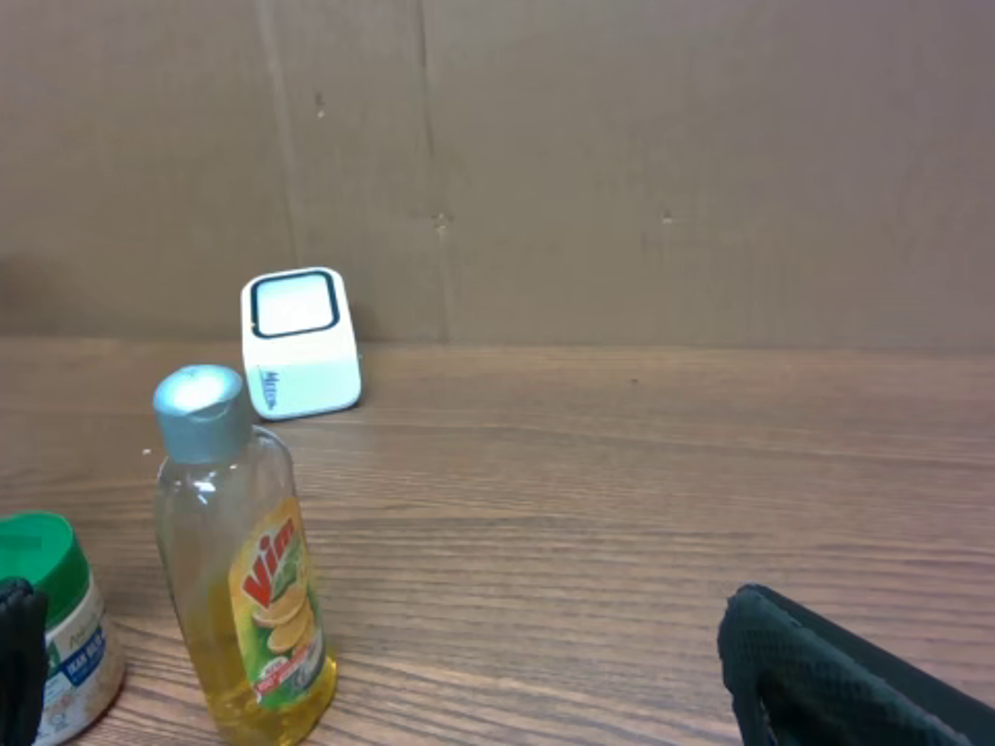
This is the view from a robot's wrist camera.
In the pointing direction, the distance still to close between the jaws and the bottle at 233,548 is 5 in.
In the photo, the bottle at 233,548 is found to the left of the gripper.
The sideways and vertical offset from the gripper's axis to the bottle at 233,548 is 2 in left and 3 in down.
